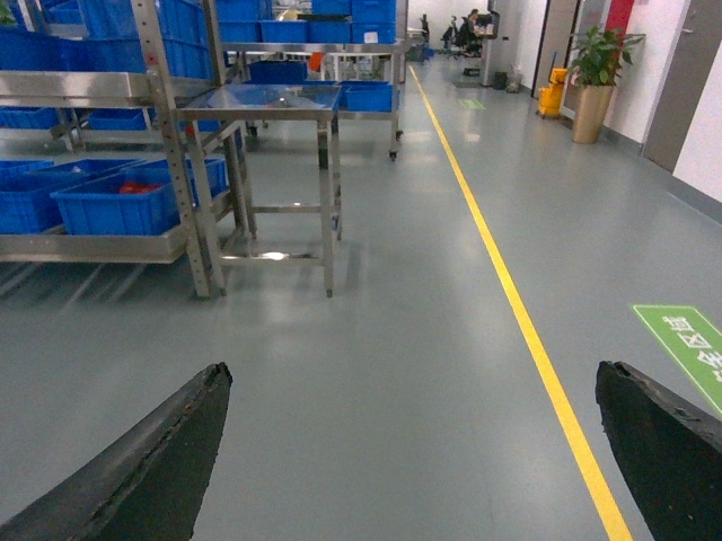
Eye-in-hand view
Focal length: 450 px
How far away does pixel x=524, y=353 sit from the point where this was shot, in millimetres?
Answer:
about 1655 millimetres
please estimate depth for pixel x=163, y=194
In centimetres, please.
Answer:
about 170.9 centimetres
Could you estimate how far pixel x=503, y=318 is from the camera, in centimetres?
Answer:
about 184.3 centimetres
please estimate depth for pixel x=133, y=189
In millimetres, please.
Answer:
about 1947 millimetres
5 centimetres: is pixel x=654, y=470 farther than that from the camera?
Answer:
yes
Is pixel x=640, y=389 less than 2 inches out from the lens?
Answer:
no
